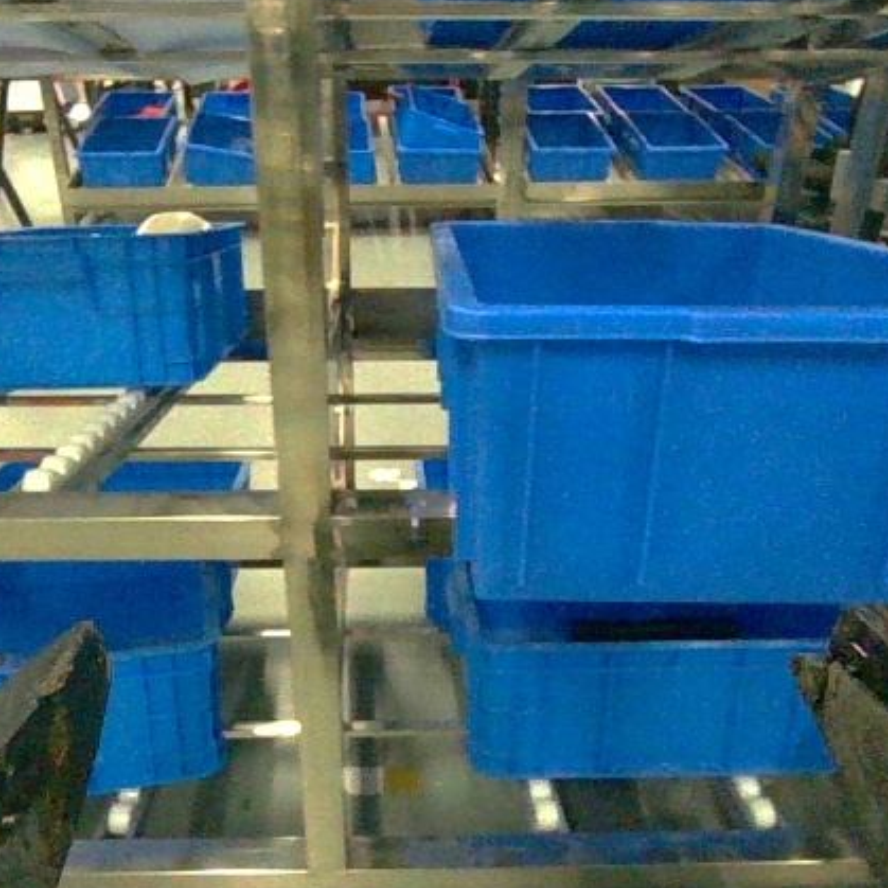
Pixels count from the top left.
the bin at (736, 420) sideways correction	right 6 in
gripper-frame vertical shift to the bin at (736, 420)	down 5 in
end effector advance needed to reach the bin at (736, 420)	12 in
